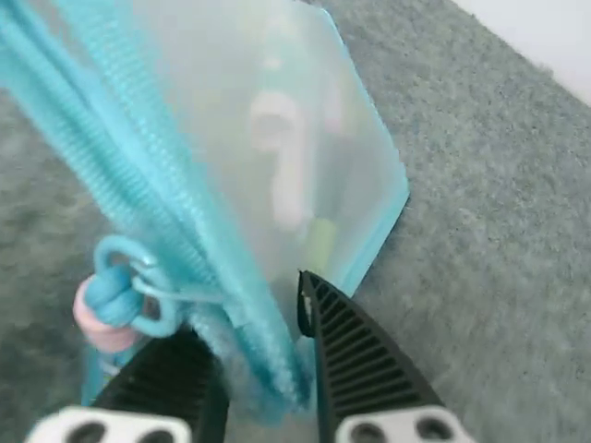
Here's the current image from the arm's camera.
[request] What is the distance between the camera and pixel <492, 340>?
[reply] 9.6 in
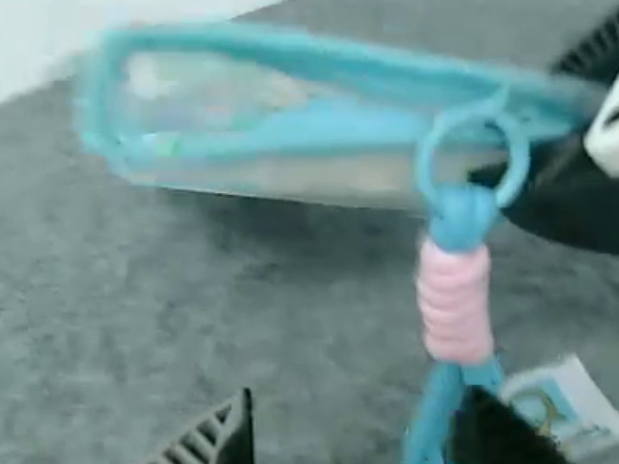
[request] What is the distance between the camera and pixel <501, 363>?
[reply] 9.9 in
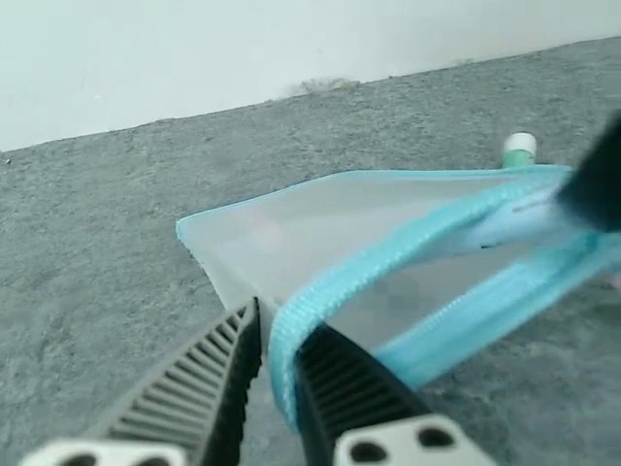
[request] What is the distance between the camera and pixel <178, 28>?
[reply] 15.4 in
